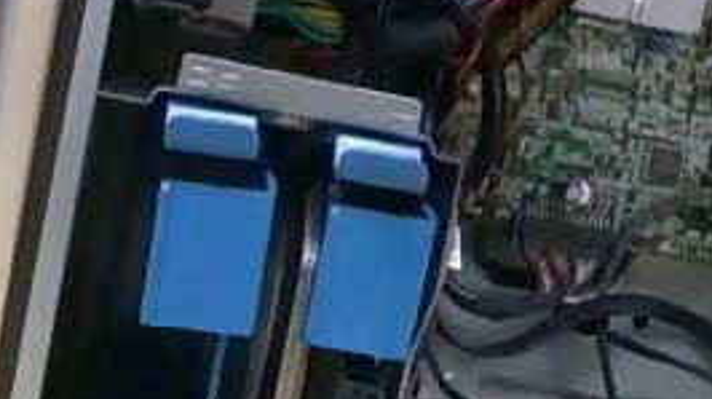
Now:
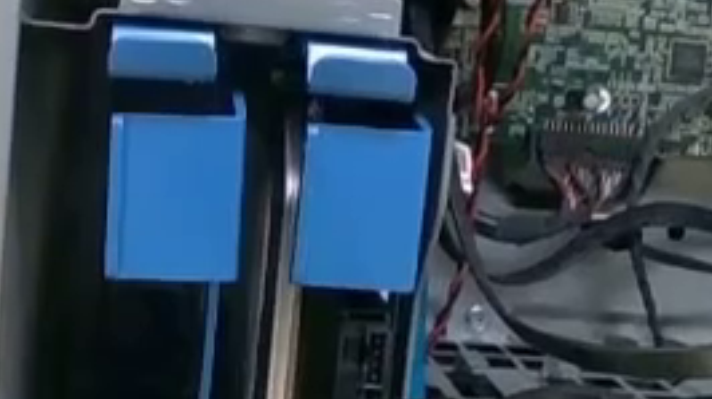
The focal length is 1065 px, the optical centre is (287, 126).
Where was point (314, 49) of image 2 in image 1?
[342, 140]
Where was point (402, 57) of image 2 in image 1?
[418, 154]
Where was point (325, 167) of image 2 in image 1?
[341, 243]
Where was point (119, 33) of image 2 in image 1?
[174, 110]
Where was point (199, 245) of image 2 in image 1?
[222, 300]
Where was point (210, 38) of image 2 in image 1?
[252, 122]
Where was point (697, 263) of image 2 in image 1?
[656, 353]
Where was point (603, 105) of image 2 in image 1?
[583, 198]
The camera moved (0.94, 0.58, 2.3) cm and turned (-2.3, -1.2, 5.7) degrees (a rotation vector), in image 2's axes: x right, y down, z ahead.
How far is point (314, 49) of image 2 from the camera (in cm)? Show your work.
Same point in image 1: (342, 140)
Lens distortion: small
Without the rotation = (342, 140) rotated by (2.3, 1.2, -5.7) degrees = (363, 91)
Shift in x = 363 - 314 = 49 px
Pixels from centre = 363 - 287 = 76 px
Depth = (focal length * move right - pixels from centre * move ahead) / shift = (1065 * 0.94 - 76 * 2.3) / 49 = (1001.1 - 174.8) / 49 = 826.3 / 49 = 16.9 cm
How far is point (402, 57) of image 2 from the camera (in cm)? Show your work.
Same point in image 1: (418, 154)
Lens distortion: small
Without the rotation = (418, 154) rotated by (2.3, 1.2, -5.7) degrees = (441, 97)
Shift in y = 97 - 57 = 40 px
Pixels from centre = 97 - 126 = -29 px
Depth = (focal length * move down - pixels from centre * move ahead) / shift = (1065 * 0.58 - (-29) * 2.3) / 40 = (617.7 - (-66.7)) / 40 = 684.4 / 40 = 17.1 cm
